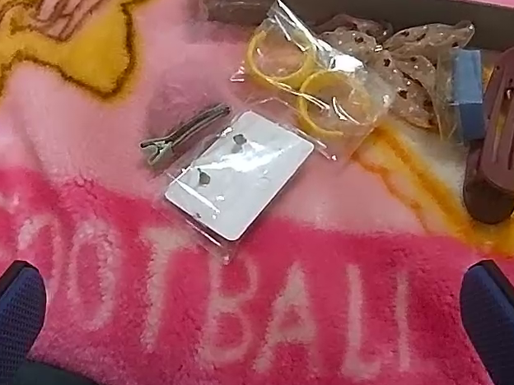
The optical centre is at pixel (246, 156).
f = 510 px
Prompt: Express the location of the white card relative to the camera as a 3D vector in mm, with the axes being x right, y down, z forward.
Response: (-9, 25, 223)

